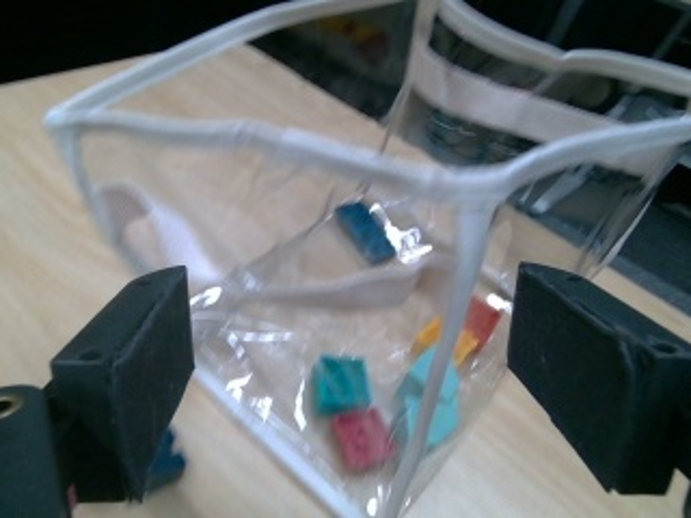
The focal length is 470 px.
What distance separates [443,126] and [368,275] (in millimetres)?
131

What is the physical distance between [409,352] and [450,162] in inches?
5.73

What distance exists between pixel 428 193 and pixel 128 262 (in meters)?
0.16

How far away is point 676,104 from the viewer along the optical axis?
280 mm

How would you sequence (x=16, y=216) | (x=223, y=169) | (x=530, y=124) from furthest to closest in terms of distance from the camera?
1. (x=223, y=169)
2. (x=16, y=216)
3. (x=530, y=124)

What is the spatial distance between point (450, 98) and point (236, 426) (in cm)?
24.3

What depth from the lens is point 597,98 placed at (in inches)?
11.53

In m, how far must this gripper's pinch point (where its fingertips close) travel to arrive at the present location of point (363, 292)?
0.06

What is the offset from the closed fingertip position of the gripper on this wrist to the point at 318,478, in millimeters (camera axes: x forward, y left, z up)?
(152, 16, -118)

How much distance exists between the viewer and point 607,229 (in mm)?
335

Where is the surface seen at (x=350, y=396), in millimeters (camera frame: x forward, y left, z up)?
(287, -3, -84)

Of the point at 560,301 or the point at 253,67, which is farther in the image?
the point at 253,67

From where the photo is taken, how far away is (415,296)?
0.39 meters

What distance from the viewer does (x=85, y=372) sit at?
0.195ft

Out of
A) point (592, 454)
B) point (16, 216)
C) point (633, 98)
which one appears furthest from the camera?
point (16, 216)

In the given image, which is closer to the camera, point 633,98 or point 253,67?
point 633,98

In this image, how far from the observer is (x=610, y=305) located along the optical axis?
8.1cm

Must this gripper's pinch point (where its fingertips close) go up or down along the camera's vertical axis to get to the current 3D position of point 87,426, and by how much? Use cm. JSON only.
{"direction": "down", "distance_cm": 1.6}

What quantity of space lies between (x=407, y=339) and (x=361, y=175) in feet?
0.73

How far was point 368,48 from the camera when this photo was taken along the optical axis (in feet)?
5.14

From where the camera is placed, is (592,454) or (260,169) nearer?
(592,454)

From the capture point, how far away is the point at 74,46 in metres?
1.30

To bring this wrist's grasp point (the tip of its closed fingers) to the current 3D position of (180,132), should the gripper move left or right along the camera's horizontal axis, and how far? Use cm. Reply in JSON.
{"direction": "left", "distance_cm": 6.4}

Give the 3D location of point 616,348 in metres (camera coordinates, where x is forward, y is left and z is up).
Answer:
(0.072, -0.040, -0.013)

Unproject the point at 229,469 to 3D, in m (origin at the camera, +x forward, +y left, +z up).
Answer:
(0.260, 0.065, -0.119)

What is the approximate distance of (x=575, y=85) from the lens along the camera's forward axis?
11.27 inches

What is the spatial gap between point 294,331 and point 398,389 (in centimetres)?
8.2
